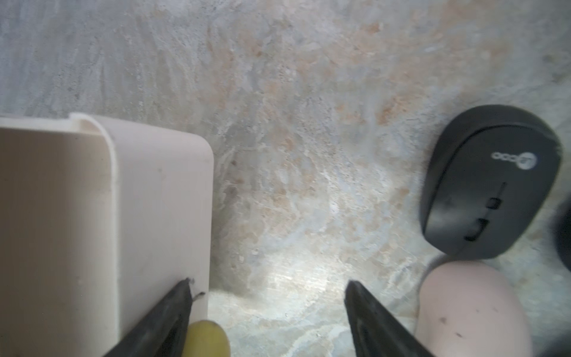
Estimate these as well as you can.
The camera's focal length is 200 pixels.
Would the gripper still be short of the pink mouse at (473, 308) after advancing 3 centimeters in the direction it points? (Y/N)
N
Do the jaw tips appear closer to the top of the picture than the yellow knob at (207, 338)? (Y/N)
Y
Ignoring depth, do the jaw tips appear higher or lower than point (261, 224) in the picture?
lower
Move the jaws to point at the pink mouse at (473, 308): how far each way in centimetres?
12.2 right, then 3.4 down
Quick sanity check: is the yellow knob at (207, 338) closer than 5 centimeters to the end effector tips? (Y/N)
Y
